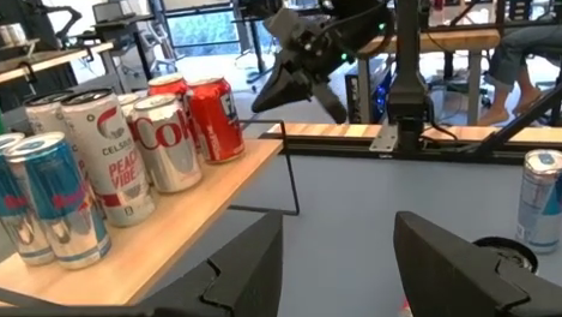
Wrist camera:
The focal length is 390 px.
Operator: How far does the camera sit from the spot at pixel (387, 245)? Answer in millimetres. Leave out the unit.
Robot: 568
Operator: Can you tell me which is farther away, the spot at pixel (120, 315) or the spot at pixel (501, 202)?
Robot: spot at pixel (501, 202)
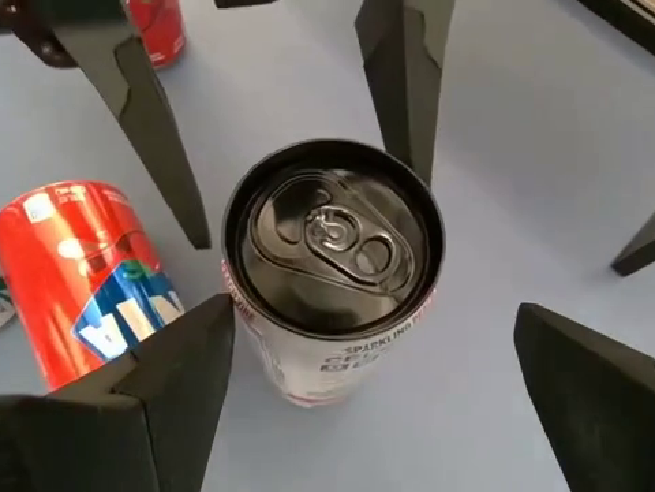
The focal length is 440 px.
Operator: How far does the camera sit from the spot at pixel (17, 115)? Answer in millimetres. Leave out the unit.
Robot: 303
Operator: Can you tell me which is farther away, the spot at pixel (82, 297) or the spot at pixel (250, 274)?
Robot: spot at pixel (82, 297)
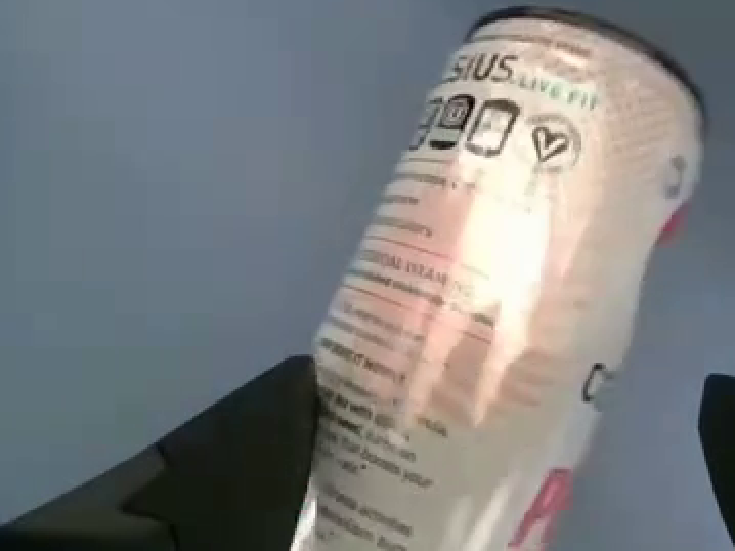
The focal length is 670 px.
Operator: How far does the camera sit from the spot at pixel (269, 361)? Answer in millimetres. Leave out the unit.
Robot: 153
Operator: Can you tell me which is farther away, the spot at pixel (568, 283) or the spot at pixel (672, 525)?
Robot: spot at pixel (672, 525)
